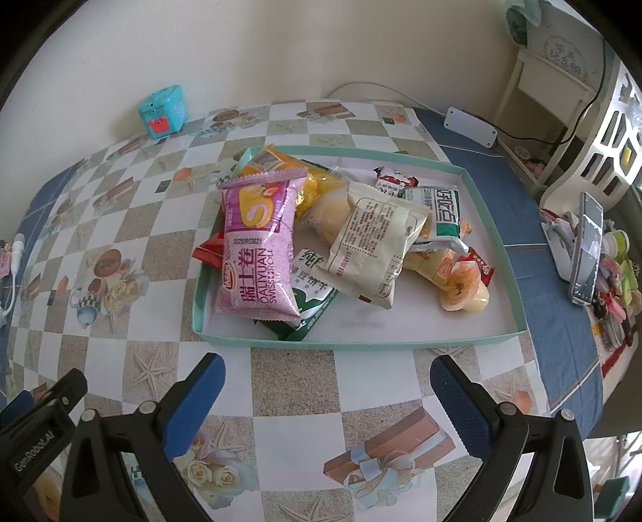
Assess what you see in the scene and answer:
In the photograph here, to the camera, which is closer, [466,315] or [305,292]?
[305,292]

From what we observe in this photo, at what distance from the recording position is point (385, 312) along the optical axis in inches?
8.11

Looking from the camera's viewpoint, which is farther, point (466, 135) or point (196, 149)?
point (466, 135)

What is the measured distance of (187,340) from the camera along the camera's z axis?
18.5 cm

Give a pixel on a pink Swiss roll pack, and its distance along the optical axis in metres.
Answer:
[259, 245], 0.145 metres

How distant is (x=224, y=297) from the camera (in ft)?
0.508

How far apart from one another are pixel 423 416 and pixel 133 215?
15.74 inches

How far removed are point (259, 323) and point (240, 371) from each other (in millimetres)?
42

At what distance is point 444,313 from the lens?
0.683 feet

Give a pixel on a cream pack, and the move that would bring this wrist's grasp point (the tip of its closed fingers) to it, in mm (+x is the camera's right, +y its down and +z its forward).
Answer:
[373,245], offset (33, -63, 43)

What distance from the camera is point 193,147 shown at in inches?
12.45

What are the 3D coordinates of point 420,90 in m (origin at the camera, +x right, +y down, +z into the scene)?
(0.209, -0.423, 0.393)

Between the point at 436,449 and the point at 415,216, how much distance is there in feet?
0.615

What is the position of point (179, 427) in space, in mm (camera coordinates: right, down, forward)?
(-49, 48, 61)

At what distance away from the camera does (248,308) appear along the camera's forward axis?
0.159 m

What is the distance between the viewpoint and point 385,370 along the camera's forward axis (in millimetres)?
185

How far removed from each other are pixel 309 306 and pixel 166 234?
0.194m

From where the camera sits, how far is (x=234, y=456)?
144mm

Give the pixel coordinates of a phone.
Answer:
[586,249]

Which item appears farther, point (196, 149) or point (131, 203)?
point (196, 149)

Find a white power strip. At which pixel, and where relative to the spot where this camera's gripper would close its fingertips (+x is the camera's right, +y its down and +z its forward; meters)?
(472, 127), offset (0.308, -0.365, 0.246)

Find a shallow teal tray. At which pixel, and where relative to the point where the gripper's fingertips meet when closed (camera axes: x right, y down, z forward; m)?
[353, 343], offset (0.019, 0.007, 0.043)

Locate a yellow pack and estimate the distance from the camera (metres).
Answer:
(317, 181), 0.203 metres
